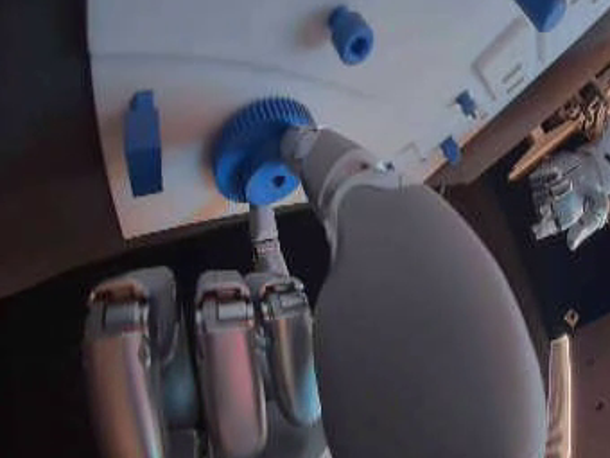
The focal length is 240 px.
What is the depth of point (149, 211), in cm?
12.1
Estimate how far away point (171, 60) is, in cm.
6.4
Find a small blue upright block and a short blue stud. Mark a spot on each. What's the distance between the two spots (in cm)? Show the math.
Small blue upright block: at (144, 140), depth ~ 6.2 cm
Short blue stud: at (350, 33), depth ~ 6.6 cm
Difference across the image ~ 7.2 cm
Depth difference = 6.6 - 6.2 = 0.4 cm
Straight-line distance = sqrt(difference across the image**2 + depth difference**2) = sqrt(7.2**2 + 0.4**2) = 7.2 cm
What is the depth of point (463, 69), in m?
0.149
